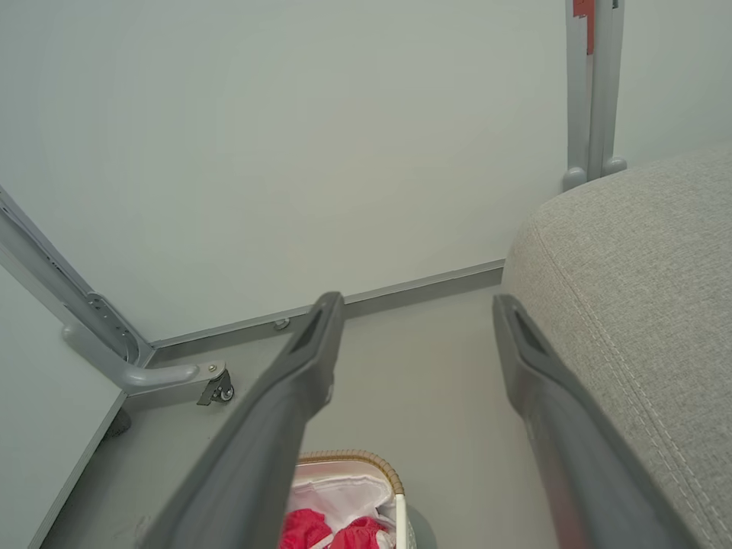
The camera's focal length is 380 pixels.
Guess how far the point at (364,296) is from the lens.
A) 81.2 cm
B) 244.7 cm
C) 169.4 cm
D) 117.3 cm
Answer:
A
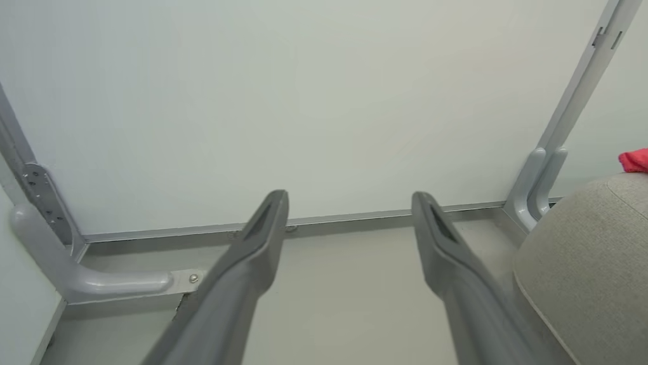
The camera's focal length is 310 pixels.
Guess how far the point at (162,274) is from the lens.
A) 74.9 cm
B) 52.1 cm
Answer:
B
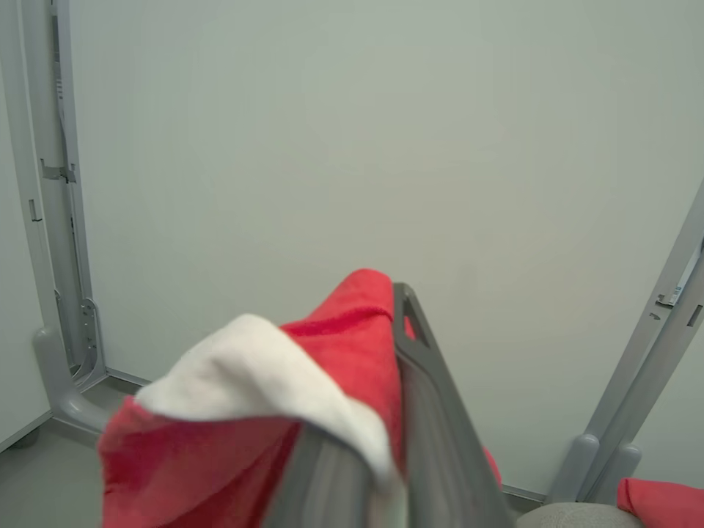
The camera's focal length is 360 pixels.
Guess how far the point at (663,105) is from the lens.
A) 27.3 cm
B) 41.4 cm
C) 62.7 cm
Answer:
B
